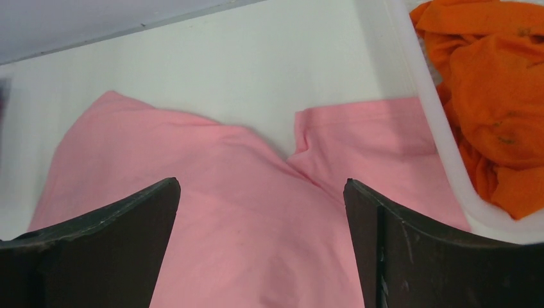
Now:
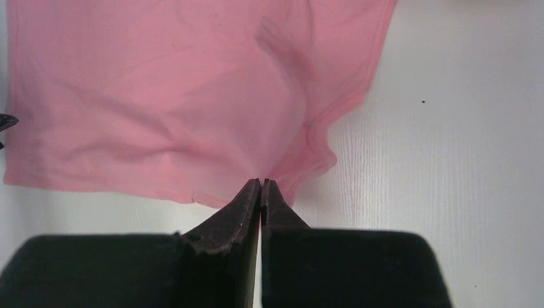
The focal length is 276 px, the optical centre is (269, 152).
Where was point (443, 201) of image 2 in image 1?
out of view
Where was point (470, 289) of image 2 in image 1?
out of view
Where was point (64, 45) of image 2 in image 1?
[75, 206]
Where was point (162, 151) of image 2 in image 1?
out of view
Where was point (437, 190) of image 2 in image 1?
out of view
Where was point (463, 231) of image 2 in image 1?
out of view
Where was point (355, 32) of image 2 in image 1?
hidden
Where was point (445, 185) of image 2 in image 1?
out of view
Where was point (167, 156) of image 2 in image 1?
out of view
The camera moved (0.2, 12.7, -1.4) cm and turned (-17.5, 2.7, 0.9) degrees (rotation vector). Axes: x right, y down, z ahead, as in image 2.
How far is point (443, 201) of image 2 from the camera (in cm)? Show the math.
In image 1: out of view, so can't triangulate
Estimated depth ≈ 33.5 cm
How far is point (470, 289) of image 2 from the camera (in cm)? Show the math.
In image 1: out of view, so can't triangulate
Estimated depth ≈ 33.9 cm
